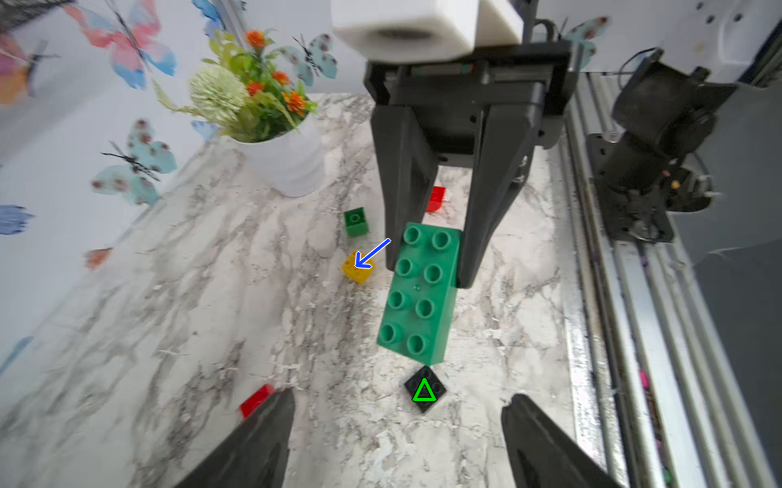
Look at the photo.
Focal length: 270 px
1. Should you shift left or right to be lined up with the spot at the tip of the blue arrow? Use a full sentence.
Relative to my fingers, the spot at the tip of the blue arrow is on my left.
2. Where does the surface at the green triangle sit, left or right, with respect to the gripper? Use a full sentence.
To bring the tool in line with the surface at the green triangle, nudge it right.
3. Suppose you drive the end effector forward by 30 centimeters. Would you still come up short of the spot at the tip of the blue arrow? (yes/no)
no
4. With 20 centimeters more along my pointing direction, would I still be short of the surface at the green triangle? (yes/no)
no
